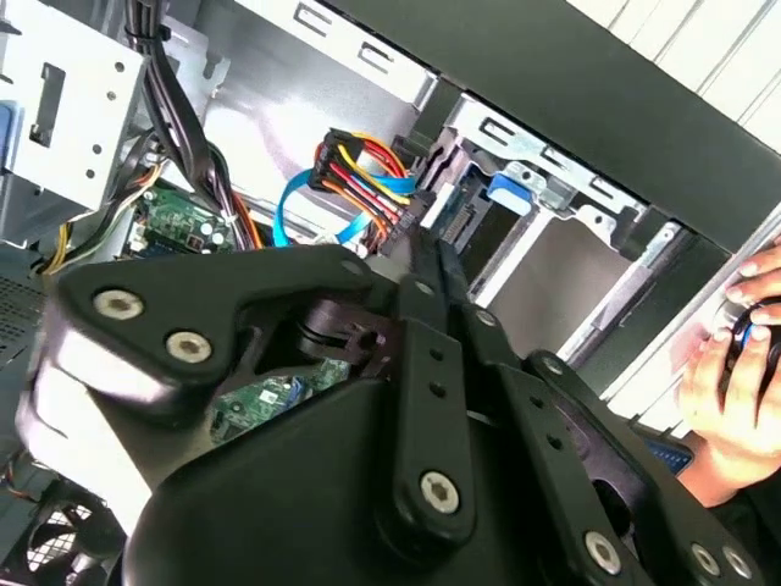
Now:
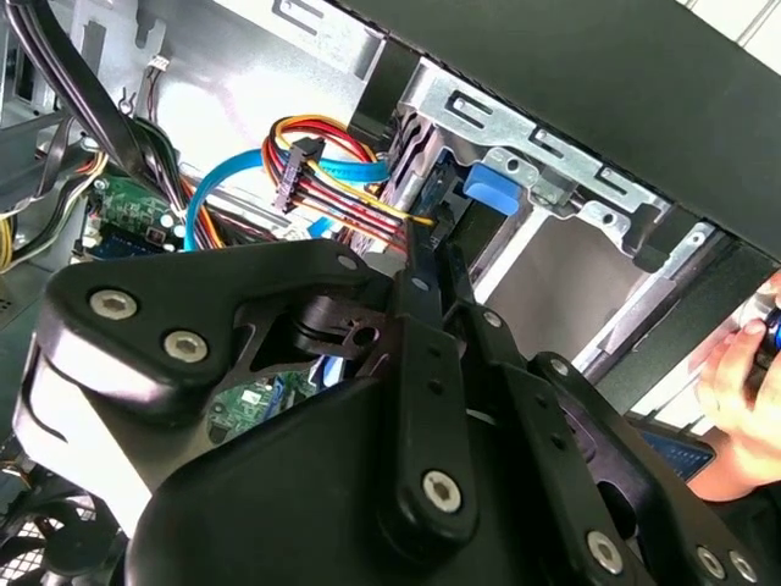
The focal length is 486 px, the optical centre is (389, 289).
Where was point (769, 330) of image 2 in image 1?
[735, 337]
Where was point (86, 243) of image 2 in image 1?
[133, 247]
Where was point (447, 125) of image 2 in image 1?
[478, 142]
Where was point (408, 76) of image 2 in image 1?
[452, 106]
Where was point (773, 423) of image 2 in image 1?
[740, 422]
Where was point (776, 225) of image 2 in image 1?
[725, 224]
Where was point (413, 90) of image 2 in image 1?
[455, 116]
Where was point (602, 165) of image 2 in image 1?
[594, 176]
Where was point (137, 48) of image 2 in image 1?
[204, 78]
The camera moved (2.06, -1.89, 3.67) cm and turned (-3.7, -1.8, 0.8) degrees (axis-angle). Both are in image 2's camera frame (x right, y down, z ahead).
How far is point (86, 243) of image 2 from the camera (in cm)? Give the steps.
In image 1: (133, 247)
Lens distortion: small
Corrected for the turn = (133, 247) rotated by (3.7, 1.8, -0.8) degrees = (150, 220)
Parallax in x = 150 − 86 = 64 px
Pixels from centre = 150 − 389 = -239 px
Depth = (focal length × move right − pixels from centre × move ahead) / parallax = (486 × 2.06 − (-239) × 3.67) / 64 = (1001.16 − (-877.13)) / 64 = 1878.29 / 64 = 29.3 cm
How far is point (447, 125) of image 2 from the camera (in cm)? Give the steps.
In image 1: (478, 142)
Lens distortion: small
Corrected for the turn = (478, 142) rotated by (3.7, 1.8, -0.8) degrees = (494, 105)
Parallax in x = 494 − 447 = 47 px
Pixels from centre = 494 − 389 = 105 px
Depth = (focal length × move right − pixels from centre × move ahead) / parallax = (486 × 2.06 − 105 × 3.67) / 47 = (1001.16 − 385.35) / 47 = 615.81 / 47 = 13.1 cm
